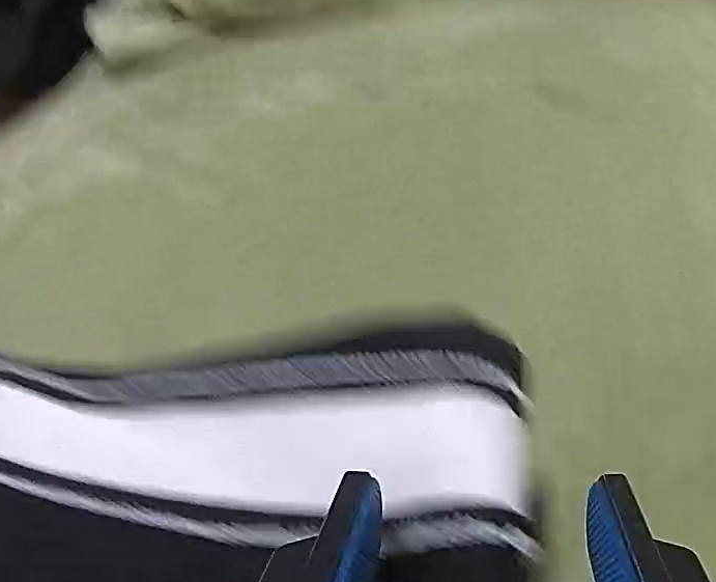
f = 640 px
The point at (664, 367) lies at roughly 21.6cm from the camera.
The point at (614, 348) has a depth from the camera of 23.1cm.
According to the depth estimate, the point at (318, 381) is 17.3cm from the camera.
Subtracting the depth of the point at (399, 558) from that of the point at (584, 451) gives 7.2cm.
